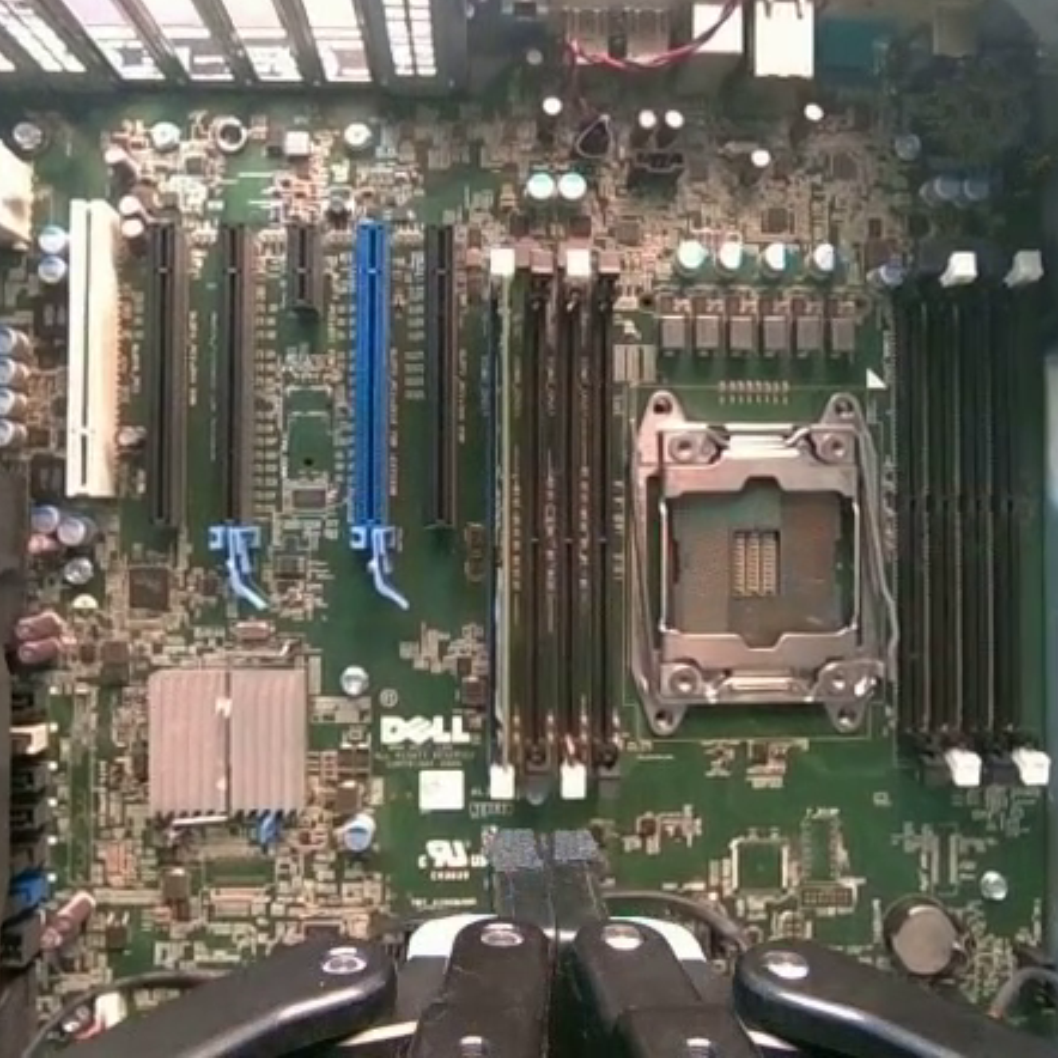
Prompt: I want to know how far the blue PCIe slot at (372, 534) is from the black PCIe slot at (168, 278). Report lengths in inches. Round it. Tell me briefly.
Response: Roughly 4 inches in a straight line.

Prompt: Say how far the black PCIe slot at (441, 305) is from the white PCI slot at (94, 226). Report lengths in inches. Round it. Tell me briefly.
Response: Just about 4 inches.

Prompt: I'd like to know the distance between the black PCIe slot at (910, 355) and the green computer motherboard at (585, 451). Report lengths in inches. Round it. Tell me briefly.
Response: I'd say 4 inches.

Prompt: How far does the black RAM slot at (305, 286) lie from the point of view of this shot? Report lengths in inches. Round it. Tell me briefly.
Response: That's 11 inches.

